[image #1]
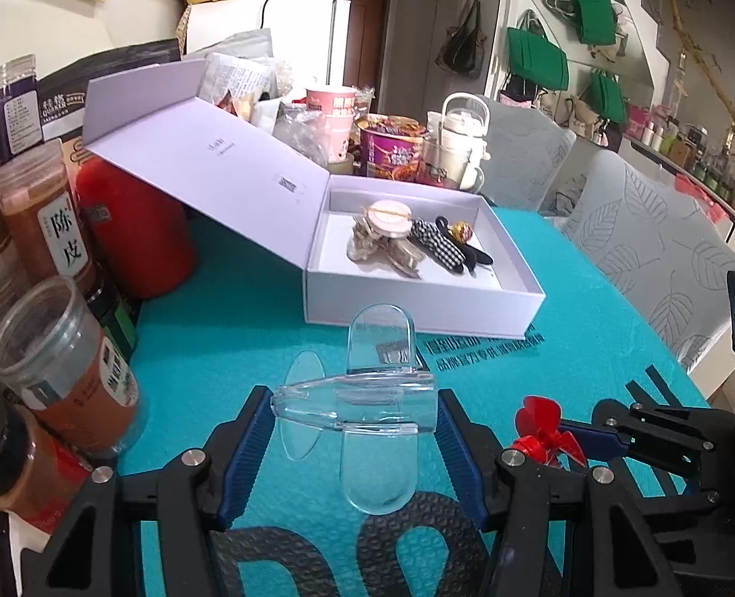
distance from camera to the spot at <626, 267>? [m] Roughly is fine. 0.47
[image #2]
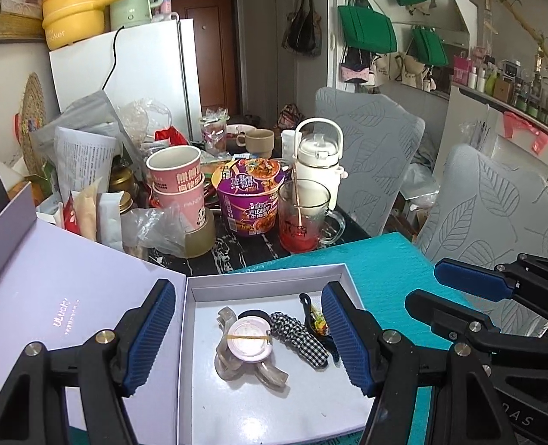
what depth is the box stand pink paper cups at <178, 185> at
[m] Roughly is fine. 0.37
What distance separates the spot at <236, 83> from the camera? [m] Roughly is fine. 3.42
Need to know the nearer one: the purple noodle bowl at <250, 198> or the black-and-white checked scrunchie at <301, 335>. black-and-white checked scrunchie
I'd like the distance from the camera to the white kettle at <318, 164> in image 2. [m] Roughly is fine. 0.47
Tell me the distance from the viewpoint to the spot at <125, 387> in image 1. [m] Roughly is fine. 0.17
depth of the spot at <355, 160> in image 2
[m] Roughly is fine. 0.76
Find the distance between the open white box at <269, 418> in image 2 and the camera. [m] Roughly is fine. 0.24
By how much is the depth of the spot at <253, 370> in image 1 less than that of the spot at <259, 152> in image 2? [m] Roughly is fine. 0.49
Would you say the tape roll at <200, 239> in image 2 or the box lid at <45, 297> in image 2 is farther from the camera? tape roll
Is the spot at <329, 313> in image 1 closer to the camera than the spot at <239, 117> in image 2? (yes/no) yes
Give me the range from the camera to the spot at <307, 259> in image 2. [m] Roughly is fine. 0.43
